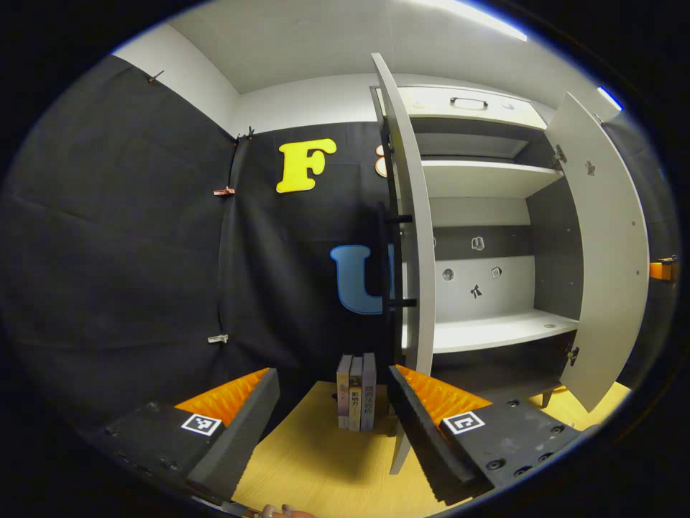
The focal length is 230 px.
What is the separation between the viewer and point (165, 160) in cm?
56.3

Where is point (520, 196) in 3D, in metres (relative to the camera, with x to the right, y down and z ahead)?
(0.618, -0.250, 0.607)

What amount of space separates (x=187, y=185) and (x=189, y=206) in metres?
0.096

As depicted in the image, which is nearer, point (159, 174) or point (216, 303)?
point (159, 174)

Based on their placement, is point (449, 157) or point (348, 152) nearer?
point (449, 157)

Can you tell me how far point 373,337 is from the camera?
0.873 meters

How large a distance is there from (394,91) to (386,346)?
92.2 centimetres

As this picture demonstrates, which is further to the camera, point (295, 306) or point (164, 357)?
point (295, 306)

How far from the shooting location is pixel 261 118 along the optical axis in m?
1.123

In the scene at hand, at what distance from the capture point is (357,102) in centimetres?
105.5

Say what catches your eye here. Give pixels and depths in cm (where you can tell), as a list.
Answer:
- wooden table (318, 460)
- cabinet (491, 334): 45.9 cm
- black bar handle (384, 259)

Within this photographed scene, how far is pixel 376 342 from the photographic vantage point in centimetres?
87.0

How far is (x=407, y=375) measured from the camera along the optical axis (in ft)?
0.402

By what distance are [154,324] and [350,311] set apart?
731 millimetres

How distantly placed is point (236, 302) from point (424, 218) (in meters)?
0.899

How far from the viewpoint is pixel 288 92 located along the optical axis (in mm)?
1148

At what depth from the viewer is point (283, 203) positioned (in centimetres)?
93.8

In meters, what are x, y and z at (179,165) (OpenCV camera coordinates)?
(-0.616, -0.406, 0.631)
